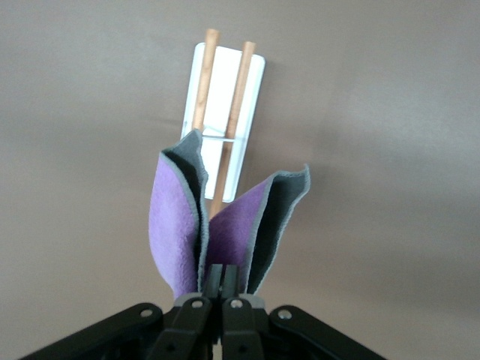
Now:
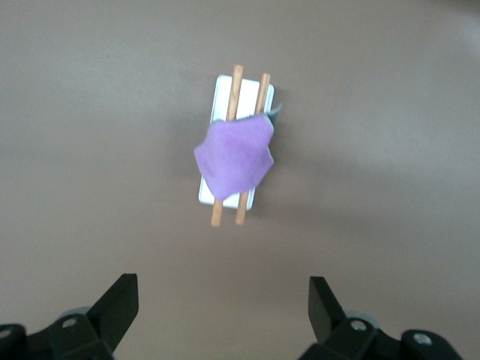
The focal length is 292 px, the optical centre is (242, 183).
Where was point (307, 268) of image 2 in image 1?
[294, 267]
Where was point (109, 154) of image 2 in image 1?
[72, 132]
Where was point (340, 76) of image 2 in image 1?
[346, 48]
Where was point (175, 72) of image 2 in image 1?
[146, 36]
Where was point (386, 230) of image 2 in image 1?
[386, 231]
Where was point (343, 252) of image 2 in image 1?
[335, 252]
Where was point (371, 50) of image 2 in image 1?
[386, 16]
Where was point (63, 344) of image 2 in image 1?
on the gripper
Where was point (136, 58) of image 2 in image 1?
[100, 17]
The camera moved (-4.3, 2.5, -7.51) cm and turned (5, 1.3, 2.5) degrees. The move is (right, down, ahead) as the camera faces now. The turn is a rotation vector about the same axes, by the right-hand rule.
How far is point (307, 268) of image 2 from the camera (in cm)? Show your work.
In image 1: (294, 267)
Lens distortion: small
Without the rotation = (294, 267) rotated by (-5, -1.3, -2.5) degrees = (293, 293)
Disparity in y = 293 - 268 = 25 px
Pixels from centre = 293 - 183 = 110 px
Depth = (focal length · move down - pixels from centre · move ahead) / disparity = (292 · 2.5 - 110 · (-7.51)) / 25 = (730 - (-826.1)) / 25 = 1556.1 / 25 = 62.2 cm
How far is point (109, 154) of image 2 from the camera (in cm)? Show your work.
In image 1: (72, 132)
Lens distortion: small
Without the rotation = (72, 132) rotated by (-5, -1.3, -2.5) degrees = (63, 165)
Disparity in x = 63 - 109 = -46 px
Pixels from centre = 63 - 242 = -179 px
Depth = (focal length · move right - pixels from centre · move ahead) / disparity = (292 · (-4.3) - (-179) · (-7.51)) / (-46) = (-1255.6 - 1344.29) / (-46) = -2599.89 / (-46) = 56.5 cm
